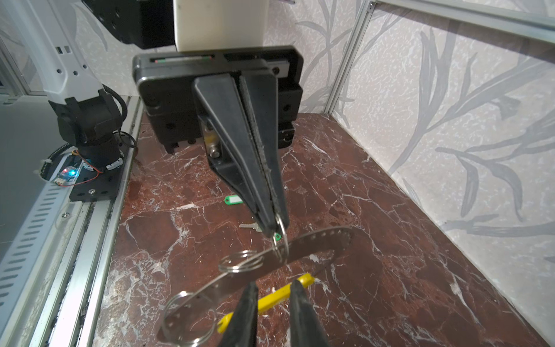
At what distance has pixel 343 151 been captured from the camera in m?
0.681

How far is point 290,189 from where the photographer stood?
498mm

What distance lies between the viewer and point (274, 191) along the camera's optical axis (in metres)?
0.095

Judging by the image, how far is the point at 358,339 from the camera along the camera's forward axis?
1.003ft

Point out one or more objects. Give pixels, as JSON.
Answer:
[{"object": "small split ring", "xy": [283, 238]}, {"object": "metal key", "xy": [251, 226]}, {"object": "keyring", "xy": [320, 240]}, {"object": "green tag", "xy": [233, 199]}]

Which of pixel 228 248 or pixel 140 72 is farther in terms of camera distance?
pixel 228 248

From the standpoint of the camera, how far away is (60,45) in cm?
27.7

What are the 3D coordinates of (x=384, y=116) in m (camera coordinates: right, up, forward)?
(0.361, 0.182, 0.688)

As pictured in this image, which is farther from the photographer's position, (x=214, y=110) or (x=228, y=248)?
(x=228, y=248)

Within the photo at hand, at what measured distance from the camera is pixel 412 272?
1.351 ft

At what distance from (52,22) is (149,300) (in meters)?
0.389

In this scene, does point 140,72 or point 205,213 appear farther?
point 205,213

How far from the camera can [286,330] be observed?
0.292 meters

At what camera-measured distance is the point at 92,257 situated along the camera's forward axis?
299 mm

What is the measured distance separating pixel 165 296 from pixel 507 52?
2.518 ft

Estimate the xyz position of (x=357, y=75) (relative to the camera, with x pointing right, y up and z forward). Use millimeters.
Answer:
(307, 352, 775)

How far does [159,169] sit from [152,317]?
288mm

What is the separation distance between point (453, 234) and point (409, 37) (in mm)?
528
